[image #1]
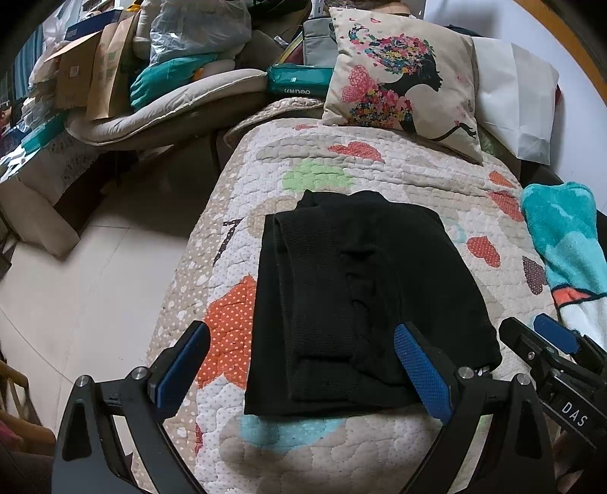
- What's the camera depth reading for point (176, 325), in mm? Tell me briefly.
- The depth of point (176, 325) is 192 mm.
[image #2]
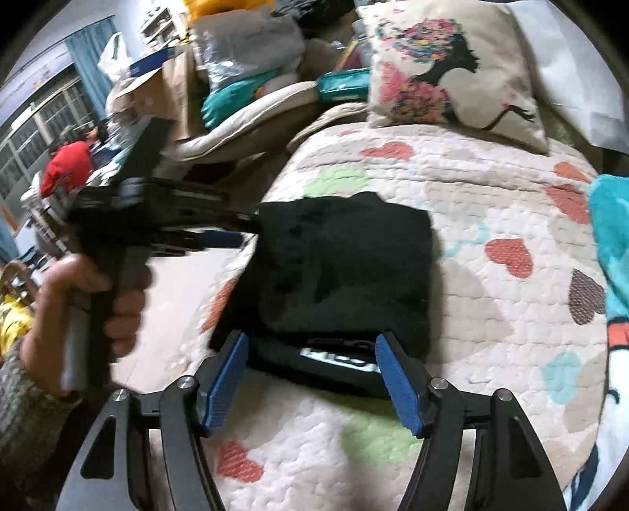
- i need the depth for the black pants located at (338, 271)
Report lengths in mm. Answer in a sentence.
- The z-distance from the camera to the black pants located at (338, 271) is 190 mm.
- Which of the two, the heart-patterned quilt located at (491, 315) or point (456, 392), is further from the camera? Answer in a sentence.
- Of the heart-patterned quilt located at (491, 315) and point (456, 392), the one farther from the camera is the heart-patterned quilt located at (491, 315).
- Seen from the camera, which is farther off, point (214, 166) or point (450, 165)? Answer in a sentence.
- In terms of distance to the camera, between point (214, 166) and point (450, 165) the larger belongs to point (214, 166).
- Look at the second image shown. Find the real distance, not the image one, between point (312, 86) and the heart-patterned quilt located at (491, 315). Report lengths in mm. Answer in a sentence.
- Point (312, 86) and the heart-patterned quilt located at (491, 315) are 600 mm apart.
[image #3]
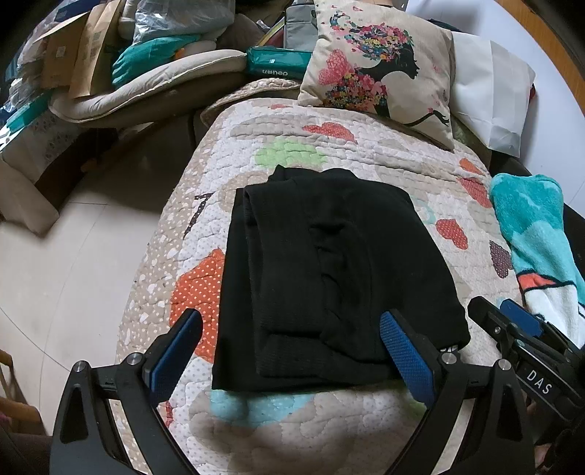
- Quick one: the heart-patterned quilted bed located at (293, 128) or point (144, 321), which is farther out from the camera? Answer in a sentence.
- For point (144, 321) versus the heart-patterned quilted bed located at (293, 128), the deeper object is the heart-patterned quilted bed located at (293, 128).
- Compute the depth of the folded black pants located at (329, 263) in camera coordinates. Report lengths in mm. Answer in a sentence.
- The z-distance from the camera to the folded black pants located at (329, 263) is 138 mm.
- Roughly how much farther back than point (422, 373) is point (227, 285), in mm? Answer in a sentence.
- The offset in depth of point (227, 285) relative to point (422, 373) is 87 mm.
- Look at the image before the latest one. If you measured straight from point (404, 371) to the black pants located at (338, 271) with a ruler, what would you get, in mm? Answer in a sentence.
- distance from point (404, 371) to the black pants located at (338, 271) is roughly 115 mm
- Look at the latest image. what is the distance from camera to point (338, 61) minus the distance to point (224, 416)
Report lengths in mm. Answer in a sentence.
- The difference in camera distance, point (338, 61) minus point (224, 416), is 216 mm.
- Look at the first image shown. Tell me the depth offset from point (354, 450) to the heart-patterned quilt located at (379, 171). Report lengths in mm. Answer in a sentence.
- Compared with point (354, 450), the heart-patterned quilt located at (379, 171) is farther from the lens by 205 mm.
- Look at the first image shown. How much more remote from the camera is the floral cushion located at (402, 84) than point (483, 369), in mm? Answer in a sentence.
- The floral cushion located at (402, 84) is more remote from the camera than point (483, 369) by 223 mm.
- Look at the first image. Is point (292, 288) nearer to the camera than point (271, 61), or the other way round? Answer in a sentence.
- Between point (271, 61) and point (292, 288), the one closer to the camera is point (292, 288).
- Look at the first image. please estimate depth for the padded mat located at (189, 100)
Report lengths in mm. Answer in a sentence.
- The distance between the lens and the padded mat located at (189, 100) is 374 mm.
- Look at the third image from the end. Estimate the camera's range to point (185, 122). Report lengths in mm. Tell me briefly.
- Point (185, 122) lies at roughly 405 mm from the camera.
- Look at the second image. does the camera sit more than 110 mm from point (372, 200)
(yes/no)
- Yes.
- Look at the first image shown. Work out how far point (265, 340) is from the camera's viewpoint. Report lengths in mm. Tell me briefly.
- The image puts point (265, 340) at a depth of 147 mm.
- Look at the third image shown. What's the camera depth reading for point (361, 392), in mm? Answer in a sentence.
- From where the picture was taken, point (361, 392) is about 135 mm away.
